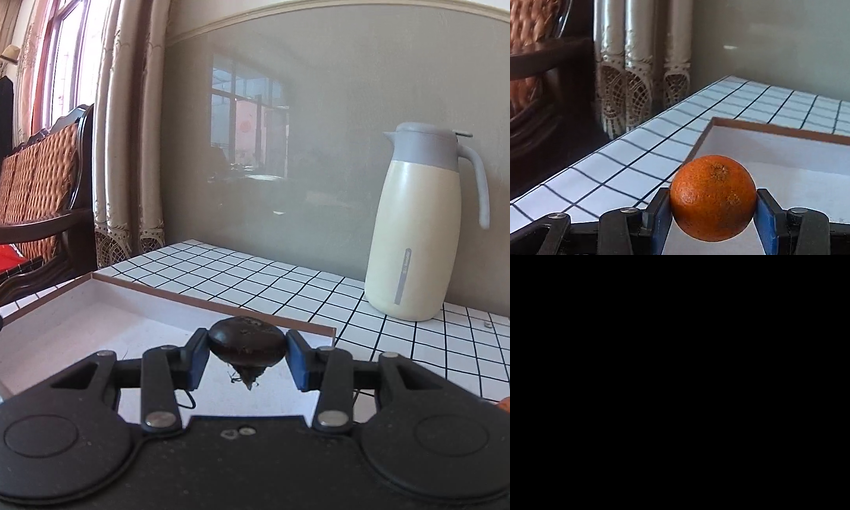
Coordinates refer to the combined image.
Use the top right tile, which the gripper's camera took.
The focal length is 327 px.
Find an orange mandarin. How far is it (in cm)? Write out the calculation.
Position in the image: (713, 197)
Endpoints: (669, 198), (756, 198)
Apparent size = 756 - 669 = 87 px
Actual size ~ 3.4 cm
Distance = focal length * actual size / apparent size = 327 * 3.4 / 87 = 12.8 cm
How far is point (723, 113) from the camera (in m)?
0.485
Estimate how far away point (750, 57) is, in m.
0.673
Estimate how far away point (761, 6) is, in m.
0.631
